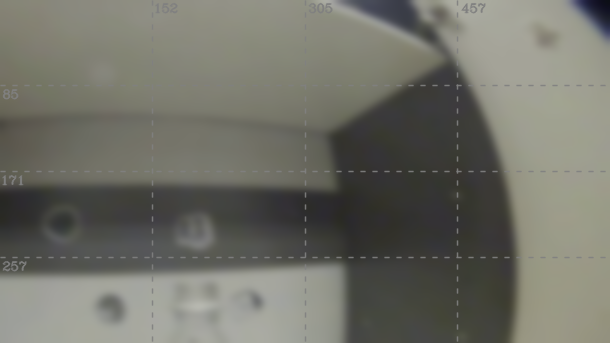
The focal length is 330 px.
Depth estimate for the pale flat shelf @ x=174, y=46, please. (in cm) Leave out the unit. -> 28
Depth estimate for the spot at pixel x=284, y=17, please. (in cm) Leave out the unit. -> 27
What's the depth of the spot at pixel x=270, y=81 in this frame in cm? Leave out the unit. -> 38
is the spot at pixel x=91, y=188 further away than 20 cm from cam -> Yes
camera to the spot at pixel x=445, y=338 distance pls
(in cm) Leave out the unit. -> 30
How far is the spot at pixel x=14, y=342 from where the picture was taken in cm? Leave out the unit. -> 20
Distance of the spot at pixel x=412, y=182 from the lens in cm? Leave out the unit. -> 40
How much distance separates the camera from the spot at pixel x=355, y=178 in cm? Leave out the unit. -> 50
